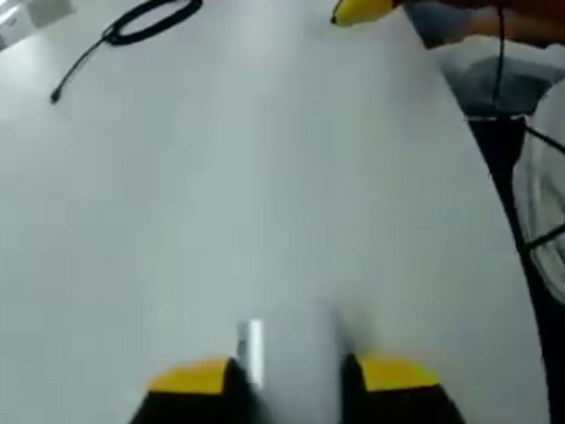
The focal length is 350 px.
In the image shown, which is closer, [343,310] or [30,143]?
[343,310]

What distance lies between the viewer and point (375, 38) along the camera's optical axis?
267 mm

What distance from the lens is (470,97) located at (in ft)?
1.340

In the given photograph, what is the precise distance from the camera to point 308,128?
21.3 cm

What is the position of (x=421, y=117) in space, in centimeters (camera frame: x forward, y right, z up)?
(20.1, 8.9, 6.0)

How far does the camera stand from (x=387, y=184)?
17.7cm

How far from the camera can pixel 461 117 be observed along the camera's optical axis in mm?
196

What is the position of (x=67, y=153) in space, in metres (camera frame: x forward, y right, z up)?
(0.258, -0.189, 0.050)

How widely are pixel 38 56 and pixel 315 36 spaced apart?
0.562 meters

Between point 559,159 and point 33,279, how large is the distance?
43.3cm

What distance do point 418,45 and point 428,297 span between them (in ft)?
0.713

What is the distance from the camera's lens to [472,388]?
0.111 m

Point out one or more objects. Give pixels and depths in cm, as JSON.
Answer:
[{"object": "white charger adapter", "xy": [293, 372], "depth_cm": 9.6}]

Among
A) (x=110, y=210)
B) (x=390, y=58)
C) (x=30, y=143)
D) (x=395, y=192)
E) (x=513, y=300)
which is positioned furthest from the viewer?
(x=30, y=143)

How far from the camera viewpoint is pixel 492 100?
0.397m

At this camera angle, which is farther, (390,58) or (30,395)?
(390,58)

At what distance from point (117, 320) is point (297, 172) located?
128 millimetres

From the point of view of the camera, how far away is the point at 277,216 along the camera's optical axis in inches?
7.04
